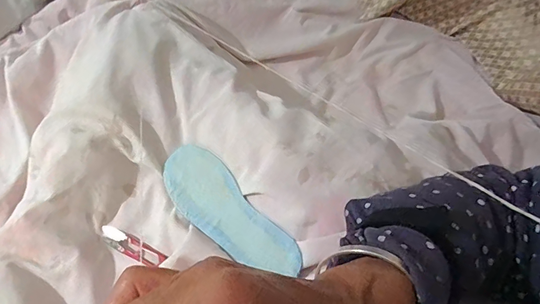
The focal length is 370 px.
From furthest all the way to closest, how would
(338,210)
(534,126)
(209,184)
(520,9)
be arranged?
(520,9) > (534,126) > (209,184) > (338,210)

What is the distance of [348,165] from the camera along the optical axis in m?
0.475

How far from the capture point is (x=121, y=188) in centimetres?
50.7

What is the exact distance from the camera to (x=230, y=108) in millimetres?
547

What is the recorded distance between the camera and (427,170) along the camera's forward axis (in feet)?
1.726

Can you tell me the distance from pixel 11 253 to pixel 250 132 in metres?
0.327

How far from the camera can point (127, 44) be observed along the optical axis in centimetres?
60.8

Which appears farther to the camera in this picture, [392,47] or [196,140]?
[392,47]

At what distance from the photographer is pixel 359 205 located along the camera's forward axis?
27.9 centimetres

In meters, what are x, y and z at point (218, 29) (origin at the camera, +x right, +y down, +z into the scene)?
(-0.113, -0.268, 0.818)

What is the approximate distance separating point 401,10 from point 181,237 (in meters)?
0.873

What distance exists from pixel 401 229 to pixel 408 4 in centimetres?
97.0

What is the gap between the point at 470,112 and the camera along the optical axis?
0.787 m

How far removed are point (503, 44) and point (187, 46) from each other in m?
0.773

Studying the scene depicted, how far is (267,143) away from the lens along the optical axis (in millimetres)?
488

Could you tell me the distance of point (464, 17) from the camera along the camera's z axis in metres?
0.994

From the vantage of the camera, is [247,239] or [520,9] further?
[520,9]

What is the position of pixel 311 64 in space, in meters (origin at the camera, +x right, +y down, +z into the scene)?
(0.097, -0.205, 0.879)

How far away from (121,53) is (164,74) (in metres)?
0.072

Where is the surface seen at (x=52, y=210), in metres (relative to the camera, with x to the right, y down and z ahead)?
(-0.269, 0.072, 0.463)

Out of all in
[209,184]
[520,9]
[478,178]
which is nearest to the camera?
[478,178]

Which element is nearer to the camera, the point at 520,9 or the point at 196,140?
the point at 196,140

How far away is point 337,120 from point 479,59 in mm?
461
